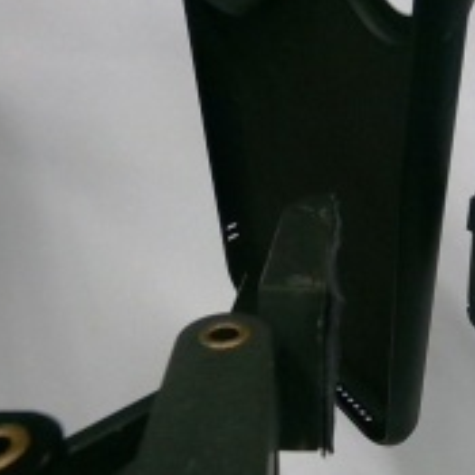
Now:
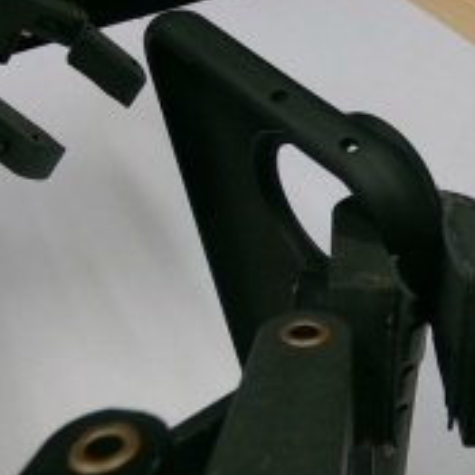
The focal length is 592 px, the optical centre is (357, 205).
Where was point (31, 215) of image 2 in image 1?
[123, 91]
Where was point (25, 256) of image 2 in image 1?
[115, 135]
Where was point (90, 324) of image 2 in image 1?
[194, 223]
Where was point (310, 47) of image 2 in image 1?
out of view
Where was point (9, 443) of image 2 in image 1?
[87, 356]
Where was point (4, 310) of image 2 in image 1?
[86, 193]
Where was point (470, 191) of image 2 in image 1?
out of view
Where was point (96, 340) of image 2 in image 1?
[201, 243]
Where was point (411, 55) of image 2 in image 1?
out of view
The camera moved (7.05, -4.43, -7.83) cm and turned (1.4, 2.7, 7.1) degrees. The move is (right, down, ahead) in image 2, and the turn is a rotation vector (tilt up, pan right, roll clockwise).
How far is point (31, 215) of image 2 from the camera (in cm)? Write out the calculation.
Match in image 1: (123, 91)
Lens distortion: small
Without the rotation = (123, 91) rotated by (-1.4, -2.7, -7.1) degrees = (79, 136)
Shift in y = 136 − 215 = -79 px
Pixels from centre = 136 − 205 = -69 px
Depth = (focal length × move down − pixels from centre × move ahead) / shift = (592 × (-4.43) − (-69) × (-7.83)) / (-79) = (-2622.56 − 540.27) / (-79) = -3162.83 / (-79) = 40.0 cm
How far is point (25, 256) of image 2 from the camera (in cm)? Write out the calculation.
Match in image 1: (115, 135)
Lens distortion: small
Without the rotation = (115, 135) rotated by (-1.4, -2.7, -7.1) degrees = (76, 181)
Shift in y = 181 − 256 = -75 px
Pixels from centre = 181 − 205 = -24 px
Depth = (focal length × move down − pixels from centre × move ahead) / shift = (592 × (-4.43) − (-24) × (-7.83)) / (-75) = (-2622.56 − 187.92) / (-75) = -2810.48 / (-75) = 37.5 cm
